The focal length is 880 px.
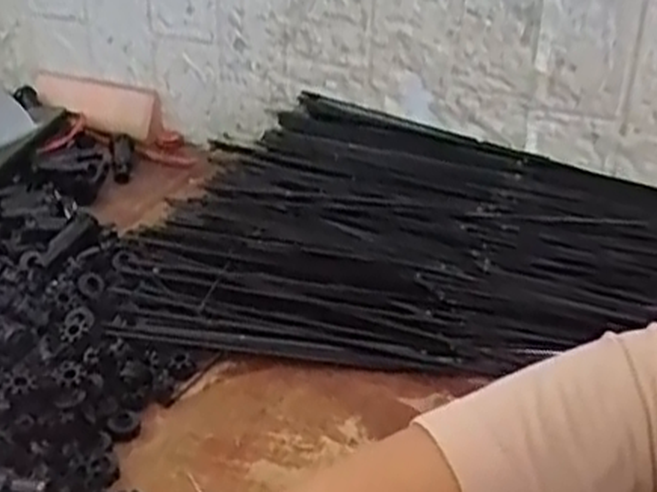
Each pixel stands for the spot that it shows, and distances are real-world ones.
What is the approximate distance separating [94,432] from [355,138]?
331 mm

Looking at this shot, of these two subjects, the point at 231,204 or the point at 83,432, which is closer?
the point at 83,432

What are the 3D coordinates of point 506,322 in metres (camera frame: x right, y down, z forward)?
(0.116, 0.049, 0.569)

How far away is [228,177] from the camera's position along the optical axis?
66.9 cm

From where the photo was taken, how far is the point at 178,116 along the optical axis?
0.840 metres

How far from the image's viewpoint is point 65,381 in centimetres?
51.5

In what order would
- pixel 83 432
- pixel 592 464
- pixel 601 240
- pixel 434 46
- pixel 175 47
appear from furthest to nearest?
pixel 175 47 > pixel 434 46 > pixel 601 240 > pixel 83 432 > pixel 592 464

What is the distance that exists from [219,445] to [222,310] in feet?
0.341

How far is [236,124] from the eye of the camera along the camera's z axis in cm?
81.6

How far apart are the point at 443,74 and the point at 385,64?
0.160 ft

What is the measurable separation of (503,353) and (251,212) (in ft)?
0.683

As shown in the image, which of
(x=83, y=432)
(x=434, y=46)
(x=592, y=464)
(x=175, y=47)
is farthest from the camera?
(x=175, y=47)

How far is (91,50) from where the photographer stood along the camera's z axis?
2.786 feet

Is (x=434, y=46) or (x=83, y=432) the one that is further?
(x=434, y=46)

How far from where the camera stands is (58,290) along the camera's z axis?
581 mm

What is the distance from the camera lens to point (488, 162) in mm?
679

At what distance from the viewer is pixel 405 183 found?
656 mm

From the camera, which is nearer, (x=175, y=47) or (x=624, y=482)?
(x=624, y=482)

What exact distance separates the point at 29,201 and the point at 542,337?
0.424 metres

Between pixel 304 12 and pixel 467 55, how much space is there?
147mm

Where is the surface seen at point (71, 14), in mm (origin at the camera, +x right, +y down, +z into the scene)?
(-245, -221, 839)

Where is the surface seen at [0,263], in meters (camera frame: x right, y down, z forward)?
(-0.224, 0.012, 0.603)

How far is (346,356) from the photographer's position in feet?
1.839
